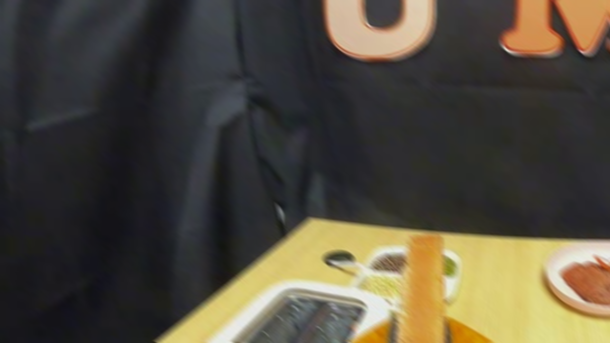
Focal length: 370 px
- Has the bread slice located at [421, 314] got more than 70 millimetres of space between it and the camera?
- yes
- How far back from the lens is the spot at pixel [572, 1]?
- around 505 millimetres
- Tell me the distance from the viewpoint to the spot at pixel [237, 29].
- around 952 millimetres
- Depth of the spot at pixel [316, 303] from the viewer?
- around 315 millimetres
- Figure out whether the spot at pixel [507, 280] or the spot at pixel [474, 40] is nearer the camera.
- the spot at pixel [507, 280]
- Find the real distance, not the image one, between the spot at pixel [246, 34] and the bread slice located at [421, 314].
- around 987 millimetres
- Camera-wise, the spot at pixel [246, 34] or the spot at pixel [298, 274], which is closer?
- the spot at pixel [298, 274]
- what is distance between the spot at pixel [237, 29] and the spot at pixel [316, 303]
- around 878 millimetres
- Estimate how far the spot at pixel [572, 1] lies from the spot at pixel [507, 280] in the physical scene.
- around 614 millimetres
